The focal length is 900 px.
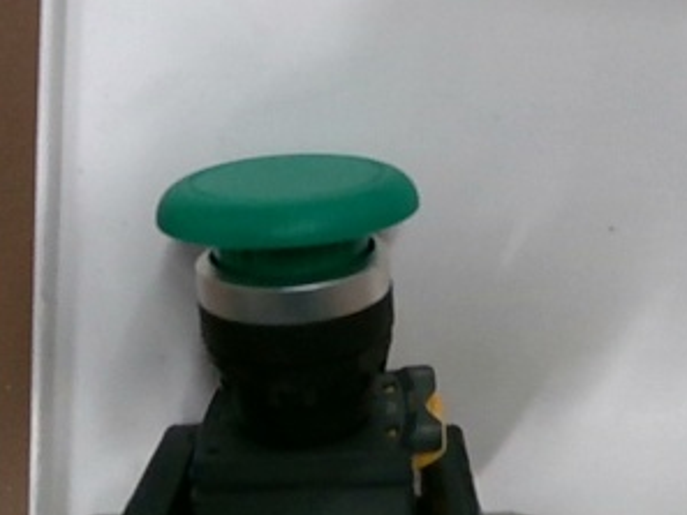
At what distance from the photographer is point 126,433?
0.17 meters

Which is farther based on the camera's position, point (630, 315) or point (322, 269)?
point (630, 315)

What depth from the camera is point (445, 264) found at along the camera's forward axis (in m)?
0.16

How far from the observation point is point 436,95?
156mm

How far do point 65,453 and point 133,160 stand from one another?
54mm

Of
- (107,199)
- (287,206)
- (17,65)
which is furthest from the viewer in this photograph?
(17,65)

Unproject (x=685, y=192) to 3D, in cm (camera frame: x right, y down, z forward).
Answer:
(6.4, -1.2, 16.4)

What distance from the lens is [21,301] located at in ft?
0.79

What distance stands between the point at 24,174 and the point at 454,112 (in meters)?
0.13

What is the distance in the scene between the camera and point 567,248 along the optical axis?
0.542 ft

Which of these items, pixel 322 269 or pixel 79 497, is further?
pixel 79 497

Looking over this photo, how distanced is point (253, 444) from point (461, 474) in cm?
3.3

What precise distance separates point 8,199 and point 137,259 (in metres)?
0.09

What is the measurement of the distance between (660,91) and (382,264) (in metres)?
0.07

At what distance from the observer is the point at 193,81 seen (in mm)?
150

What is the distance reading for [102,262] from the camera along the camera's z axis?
156mm

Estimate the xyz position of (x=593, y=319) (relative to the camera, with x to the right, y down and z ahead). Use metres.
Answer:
(0.047, 0.011, 0.169)

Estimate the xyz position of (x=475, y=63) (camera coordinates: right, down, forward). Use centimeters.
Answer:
(2.3, -3.4, 15.5)

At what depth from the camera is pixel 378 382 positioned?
15.2 centimetres

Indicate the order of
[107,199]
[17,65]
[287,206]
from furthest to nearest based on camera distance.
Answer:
1. [17,65]
2. [107,199]
3. [287,206]

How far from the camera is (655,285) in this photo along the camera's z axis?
168mm

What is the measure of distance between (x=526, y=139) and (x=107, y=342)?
8.2cm

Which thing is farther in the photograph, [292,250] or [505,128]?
[505,128]
